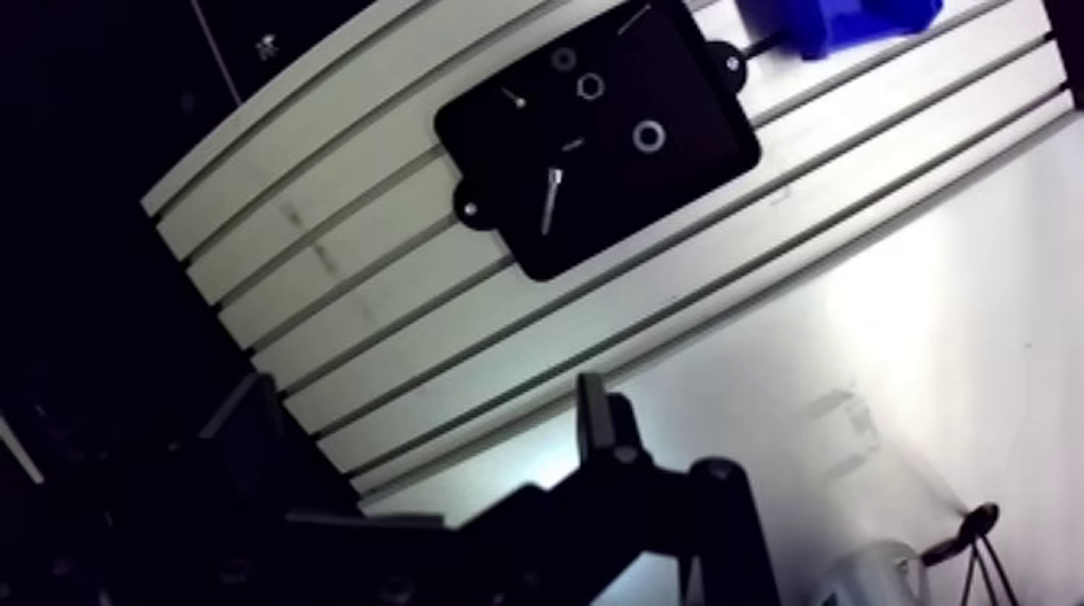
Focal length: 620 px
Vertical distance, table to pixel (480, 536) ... 38.1 centimeters.
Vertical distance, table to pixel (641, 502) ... 35.9 centimeters.
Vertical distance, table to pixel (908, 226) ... 0.0 centimeters.
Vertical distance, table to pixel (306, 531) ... 38.2 centimeters.
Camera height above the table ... 45.8 centimeters.
